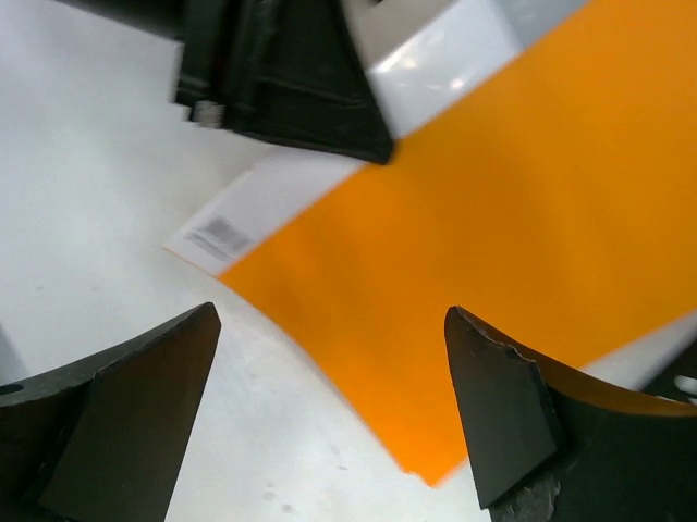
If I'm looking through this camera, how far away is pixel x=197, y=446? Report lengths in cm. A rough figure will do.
30 cm.
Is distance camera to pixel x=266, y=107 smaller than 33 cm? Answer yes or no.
Yes.
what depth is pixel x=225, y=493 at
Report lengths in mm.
299 mm.
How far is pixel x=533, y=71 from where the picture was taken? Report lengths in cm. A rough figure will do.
20 cm.
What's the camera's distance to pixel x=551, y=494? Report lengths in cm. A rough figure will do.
7 cm.
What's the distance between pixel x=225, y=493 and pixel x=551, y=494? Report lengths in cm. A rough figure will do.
28 cm.
